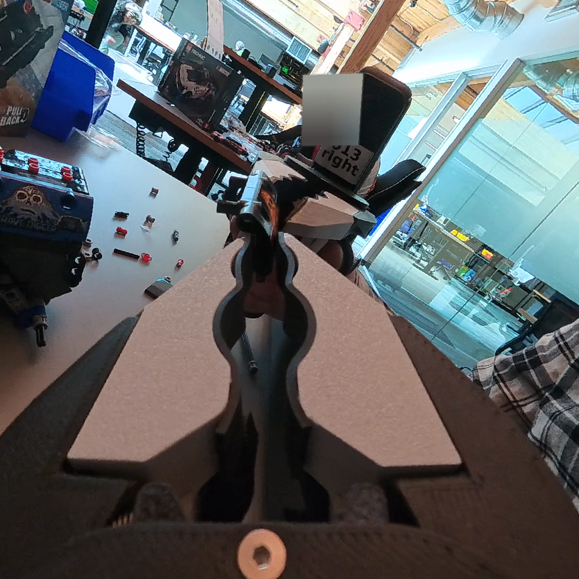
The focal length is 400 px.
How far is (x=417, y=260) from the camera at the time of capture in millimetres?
4542

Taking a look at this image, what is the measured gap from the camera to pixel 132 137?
341.2 centimetres

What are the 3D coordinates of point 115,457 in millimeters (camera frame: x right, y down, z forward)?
(-29, 27, 64)

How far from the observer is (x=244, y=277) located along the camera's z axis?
12.3cm

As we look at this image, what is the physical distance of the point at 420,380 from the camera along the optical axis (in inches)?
3.16

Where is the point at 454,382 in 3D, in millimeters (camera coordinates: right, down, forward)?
(32, 18, 81)

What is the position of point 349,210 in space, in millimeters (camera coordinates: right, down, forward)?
(36, -50, 250)

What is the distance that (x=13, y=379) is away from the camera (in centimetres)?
19.6

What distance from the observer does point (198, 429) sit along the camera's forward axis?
68mm

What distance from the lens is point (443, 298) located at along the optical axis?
4.491 metres

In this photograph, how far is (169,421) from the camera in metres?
0.070

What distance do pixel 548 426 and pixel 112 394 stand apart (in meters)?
0.346

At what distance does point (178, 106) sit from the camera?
169.1 centimetres

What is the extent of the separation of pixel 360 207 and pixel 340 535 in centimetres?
25.3
